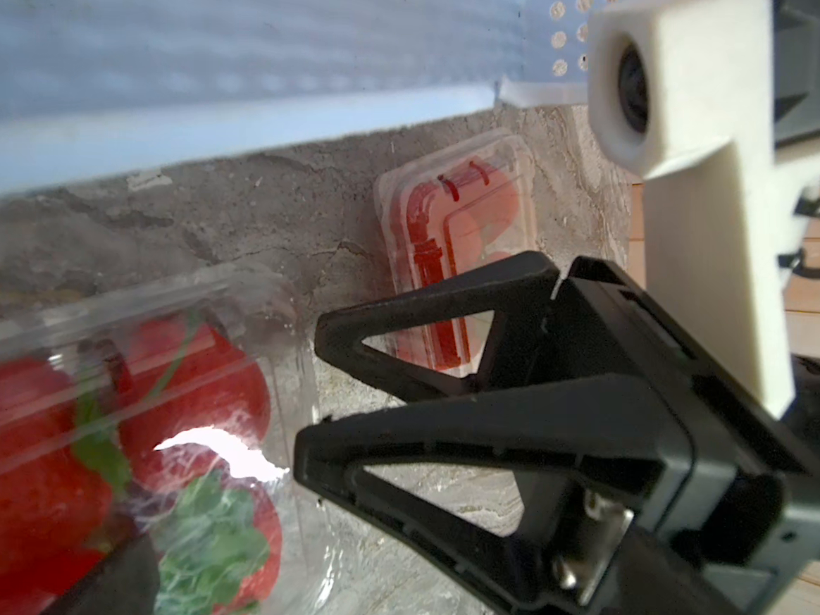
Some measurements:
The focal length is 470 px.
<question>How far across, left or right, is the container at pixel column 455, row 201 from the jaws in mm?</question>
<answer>Right by 27 mm.</answer>
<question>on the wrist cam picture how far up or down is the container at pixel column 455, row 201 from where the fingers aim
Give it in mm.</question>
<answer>Up by 32 mm.</answer>
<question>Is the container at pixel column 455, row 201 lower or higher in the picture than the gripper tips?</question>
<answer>Higher.</answer>
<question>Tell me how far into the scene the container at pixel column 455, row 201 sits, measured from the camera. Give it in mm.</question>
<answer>Approximately 183 mm.</answer>
